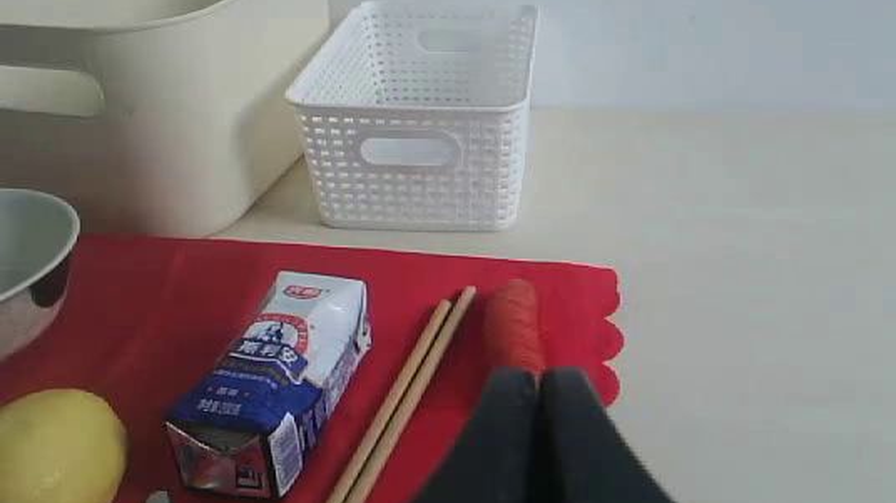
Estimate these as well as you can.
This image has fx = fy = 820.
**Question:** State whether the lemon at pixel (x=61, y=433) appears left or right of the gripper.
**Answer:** Left

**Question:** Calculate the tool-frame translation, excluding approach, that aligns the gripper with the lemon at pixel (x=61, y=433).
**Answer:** 7.0 inches left / 4.6 inches down

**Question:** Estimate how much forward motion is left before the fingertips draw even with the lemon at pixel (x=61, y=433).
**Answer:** Approx. 6.5 inches

